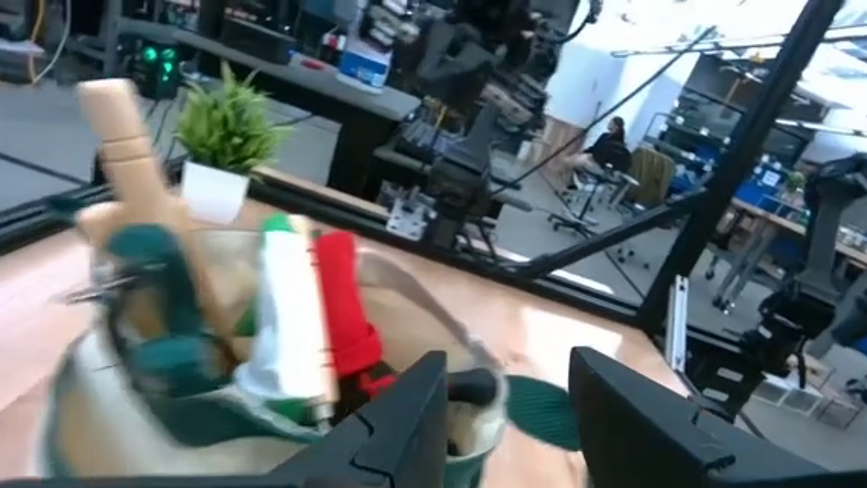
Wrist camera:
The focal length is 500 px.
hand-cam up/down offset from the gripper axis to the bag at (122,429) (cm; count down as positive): +4.9
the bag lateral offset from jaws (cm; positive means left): +12.4
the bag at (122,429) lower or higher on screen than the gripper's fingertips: lower
